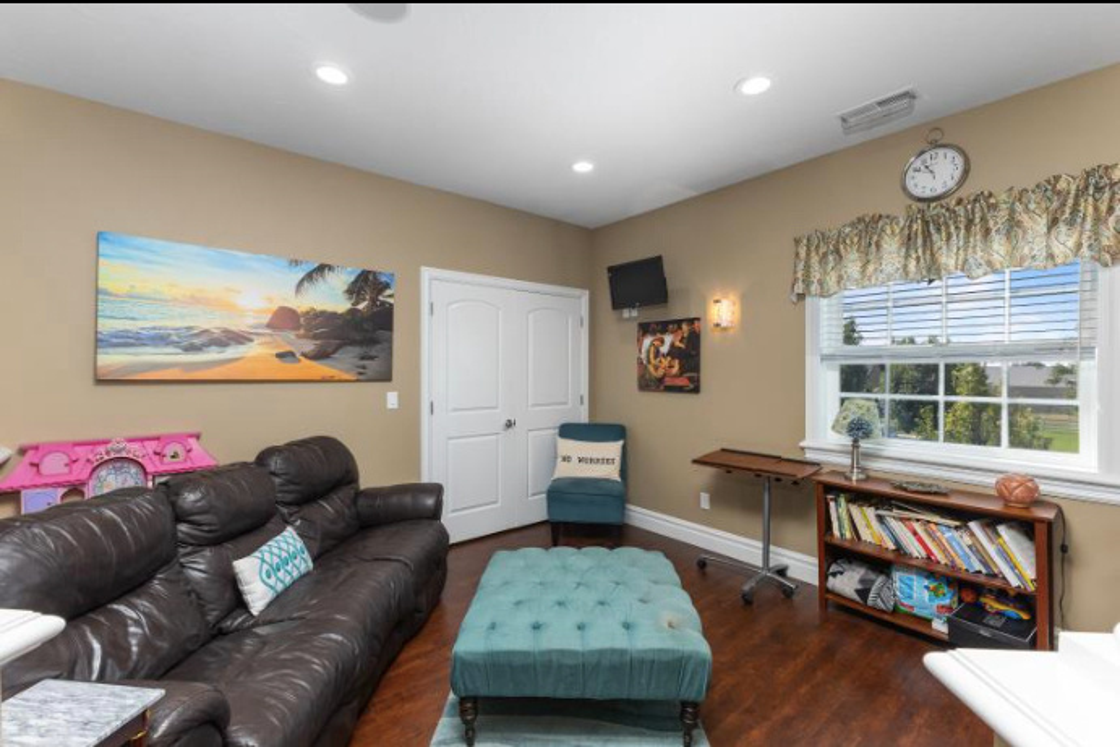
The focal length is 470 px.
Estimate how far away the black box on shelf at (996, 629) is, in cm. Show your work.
Edges: (946, 624), (1035, 629)
Physical size: about 39.0 cm
Apparent size = sqrt((1035 - 946)^2 + (629 - 624)^2) = 89 px
Depth = focal length * physical size / apparent size = 470 * 39.0 / 89 = 206.0 cm
